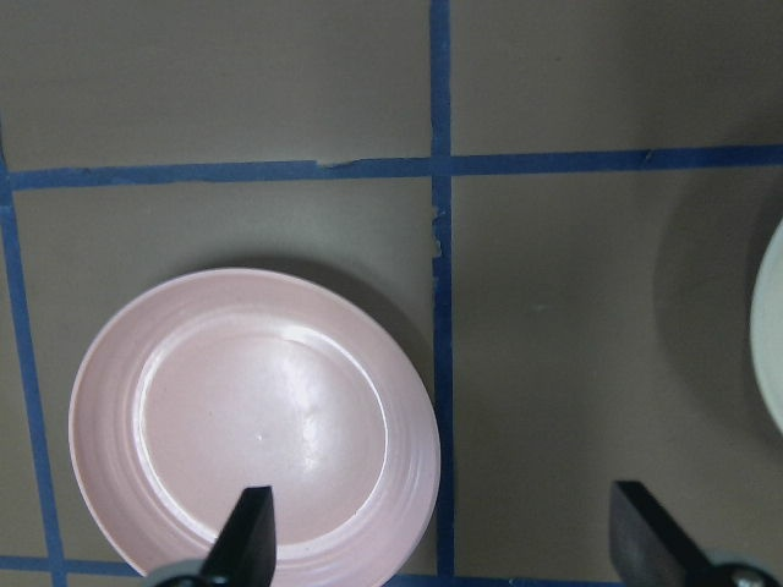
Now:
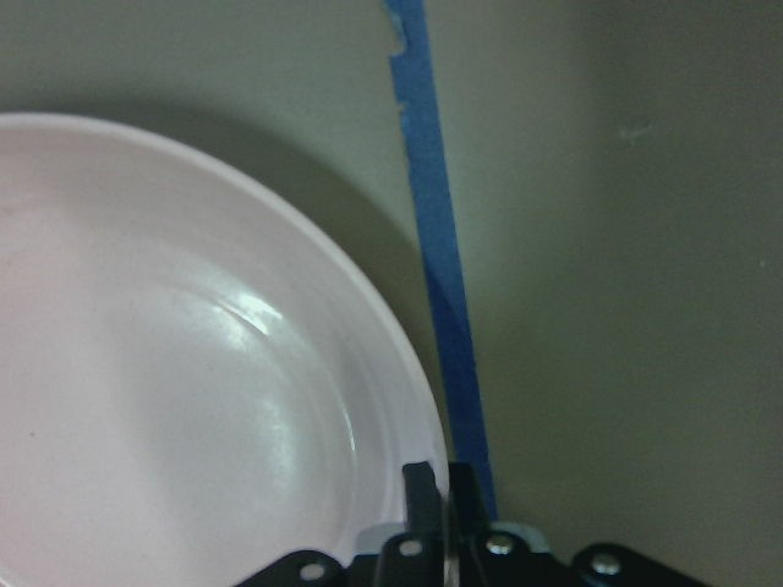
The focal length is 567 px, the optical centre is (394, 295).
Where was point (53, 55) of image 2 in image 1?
[272, 231]
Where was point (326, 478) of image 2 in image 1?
[367, 459]
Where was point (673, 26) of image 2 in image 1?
[559, 264]
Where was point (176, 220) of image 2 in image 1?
[319, 316]
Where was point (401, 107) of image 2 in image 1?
[434, 279]
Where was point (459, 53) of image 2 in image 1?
[464, 260]
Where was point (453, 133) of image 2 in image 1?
[457, 294]
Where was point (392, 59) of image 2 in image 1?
[433, 259]
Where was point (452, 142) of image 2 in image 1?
[456, 298]
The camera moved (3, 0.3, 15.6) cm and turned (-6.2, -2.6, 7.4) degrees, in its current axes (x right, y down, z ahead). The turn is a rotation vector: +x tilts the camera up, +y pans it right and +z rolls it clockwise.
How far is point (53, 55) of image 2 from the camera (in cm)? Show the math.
Match in image 1: (272, 231)
Lens distortion: small
Without the rotation = (272, 231) rotated by (6.2, 2.6, -7.4) degrees = (286, 184)
Shift in x = 286 − 53 = 233 px
Pixels from centre = 286 − 394 = -108 px
Depth = (focal length × move right − pixels from centre × move ahead) / shift = (567 × 3 − (-108) × 15.6) / 233 = (1701 − (-1684.8)) / 233 = 3385.8 / 233 = 14.5 cm
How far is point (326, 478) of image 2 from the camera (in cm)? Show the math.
Match in image 1: (367, 459)
Lens distortion: small
Without the rotation = (367, 459) rotated by (6.2, 2.6, -7.4) degrees = (410, 395)
Shift in x = 410 − 326 = 84 px
Pixels from centre = 410 − 394 = 16 px
Depth = (focal length × move right − pixels from centre × move ahead) / shift = (567 × 3 − 16 × 15.6) / 84 = (1701 − 249.6) / 84 = 1451.4 / 84 = 17.3 cm
